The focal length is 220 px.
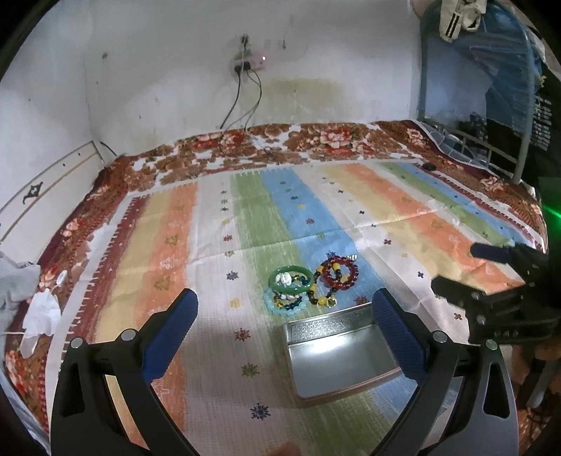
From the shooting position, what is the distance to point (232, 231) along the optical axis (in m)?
0.48

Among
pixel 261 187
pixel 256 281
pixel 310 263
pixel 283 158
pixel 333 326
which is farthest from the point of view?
pixel 283 158

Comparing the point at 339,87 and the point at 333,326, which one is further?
the point at 339,87

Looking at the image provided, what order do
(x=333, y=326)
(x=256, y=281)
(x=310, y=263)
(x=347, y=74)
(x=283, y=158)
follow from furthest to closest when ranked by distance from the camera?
(x=347, y=74) → (x=283, y=158) → (x=310, y=263) → (x=256, y=281) → (x=333, y=326)

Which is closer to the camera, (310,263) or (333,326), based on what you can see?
(333,326)

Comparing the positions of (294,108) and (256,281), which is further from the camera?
(294,108)

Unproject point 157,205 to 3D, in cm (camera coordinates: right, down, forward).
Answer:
(-40.2, -8.3, 59.7)

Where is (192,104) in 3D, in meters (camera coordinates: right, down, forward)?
(-0.499, -0.693, 0.944)

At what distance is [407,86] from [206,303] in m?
1.68

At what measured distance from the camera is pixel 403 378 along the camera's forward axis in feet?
0.66

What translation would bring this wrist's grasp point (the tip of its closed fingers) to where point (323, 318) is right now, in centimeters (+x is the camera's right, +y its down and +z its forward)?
(4.6, 6.6, 10.5)

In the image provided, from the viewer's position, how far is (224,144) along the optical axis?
100.1 cm

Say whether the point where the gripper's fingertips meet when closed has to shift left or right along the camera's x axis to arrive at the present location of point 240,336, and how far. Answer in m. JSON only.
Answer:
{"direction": "left", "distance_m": 0.063}

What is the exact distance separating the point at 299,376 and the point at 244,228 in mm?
342

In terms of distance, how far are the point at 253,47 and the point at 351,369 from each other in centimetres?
132.0

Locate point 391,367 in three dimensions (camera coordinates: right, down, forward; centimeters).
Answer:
(14.4, 18.2, 22.2)

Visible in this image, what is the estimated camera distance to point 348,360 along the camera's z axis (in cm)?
24.2

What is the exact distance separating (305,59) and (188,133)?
781 mm

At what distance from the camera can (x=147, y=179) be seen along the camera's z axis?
0.76 m

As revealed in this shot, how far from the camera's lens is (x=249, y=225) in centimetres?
49.8

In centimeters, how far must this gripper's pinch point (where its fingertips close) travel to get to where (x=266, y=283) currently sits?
24.1

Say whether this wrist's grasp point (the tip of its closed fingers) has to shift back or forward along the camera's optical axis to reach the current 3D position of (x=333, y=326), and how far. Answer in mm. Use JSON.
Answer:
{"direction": "forward", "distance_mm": 123}

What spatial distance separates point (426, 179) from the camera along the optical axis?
74.6cm

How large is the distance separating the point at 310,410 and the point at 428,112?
5.909 ft

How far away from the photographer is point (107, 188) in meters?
0.72

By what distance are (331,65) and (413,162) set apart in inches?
28.13

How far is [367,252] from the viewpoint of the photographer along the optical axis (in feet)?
1.36
